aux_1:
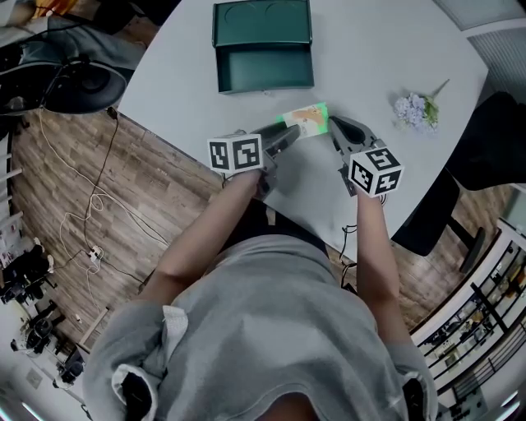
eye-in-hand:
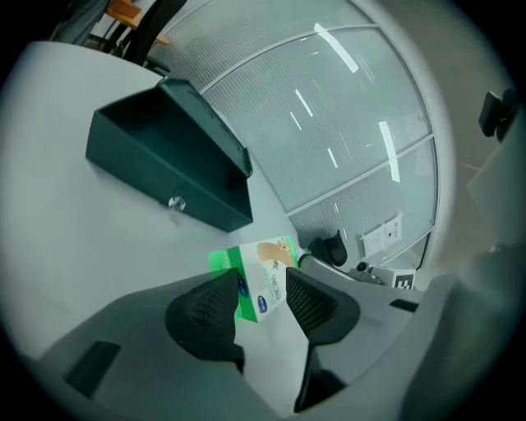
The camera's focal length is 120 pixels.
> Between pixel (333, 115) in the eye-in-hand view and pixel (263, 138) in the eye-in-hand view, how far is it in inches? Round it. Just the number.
21
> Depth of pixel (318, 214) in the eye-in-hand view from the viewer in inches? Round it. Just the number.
38
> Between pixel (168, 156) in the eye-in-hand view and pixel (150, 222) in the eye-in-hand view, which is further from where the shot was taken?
pixel (168, 156) in the eye-in-hand view
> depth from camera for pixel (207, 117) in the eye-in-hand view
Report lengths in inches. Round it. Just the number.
8
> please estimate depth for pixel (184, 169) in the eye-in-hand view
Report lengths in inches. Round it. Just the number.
8
